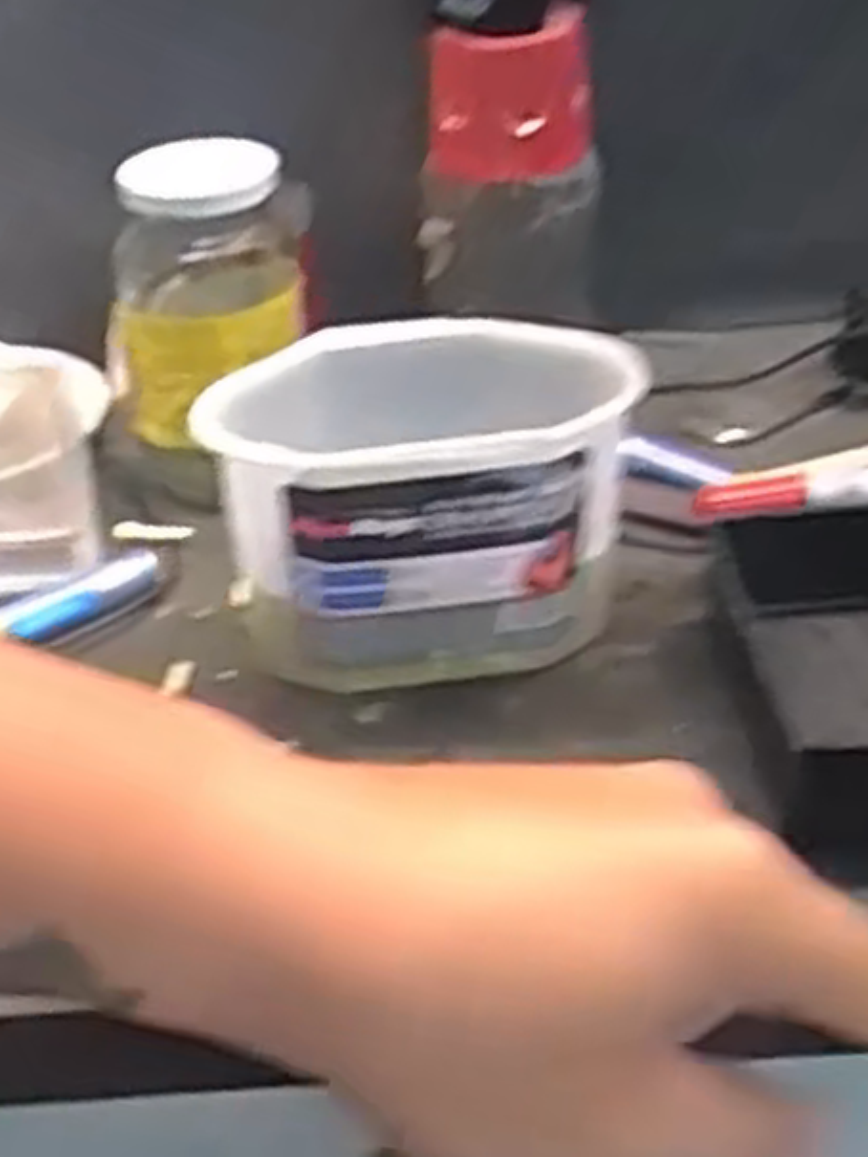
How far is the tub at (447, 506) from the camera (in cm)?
52.7
